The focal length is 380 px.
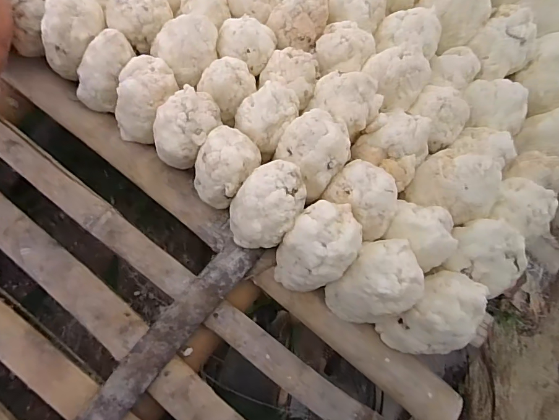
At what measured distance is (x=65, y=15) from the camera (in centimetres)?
39.6

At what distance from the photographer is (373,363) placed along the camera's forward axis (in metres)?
0.38

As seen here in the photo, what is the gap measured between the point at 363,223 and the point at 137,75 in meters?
0.27

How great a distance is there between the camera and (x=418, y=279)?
328 mm

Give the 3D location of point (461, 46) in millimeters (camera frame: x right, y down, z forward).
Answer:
(200, -179, 425)

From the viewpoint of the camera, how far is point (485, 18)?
0.42 metres

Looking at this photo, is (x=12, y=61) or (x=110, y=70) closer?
(x=110, y=70)

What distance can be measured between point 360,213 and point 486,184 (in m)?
0.12

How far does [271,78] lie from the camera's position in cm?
40.9

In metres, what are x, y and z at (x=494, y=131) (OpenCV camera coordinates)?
(0.221, -0.080, 0.395)

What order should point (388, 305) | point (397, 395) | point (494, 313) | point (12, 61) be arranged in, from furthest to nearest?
point (494, 313), point (12, 61), point (397, 395), point (388, 305)

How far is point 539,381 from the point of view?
1117 millimetres

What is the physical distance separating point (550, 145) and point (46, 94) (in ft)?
1.88

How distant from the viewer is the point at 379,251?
13.20 inches

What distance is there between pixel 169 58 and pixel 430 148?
0.29m

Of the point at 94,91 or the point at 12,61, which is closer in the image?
the point at 94,91

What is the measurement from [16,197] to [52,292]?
7.68 inches

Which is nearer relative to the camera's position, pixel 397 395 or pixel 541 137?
pixel 397 395

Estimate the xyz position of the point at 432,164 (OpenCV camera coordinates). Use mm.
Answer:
(147, -43, 368)

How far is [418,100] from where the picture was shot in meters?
0.40

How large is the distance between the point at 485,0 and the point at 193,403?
0.51 metres

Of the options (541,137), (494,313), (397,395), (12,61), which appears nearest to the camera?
(397,395)

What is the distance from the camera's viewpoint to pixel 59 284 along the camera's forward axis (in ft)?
1.29
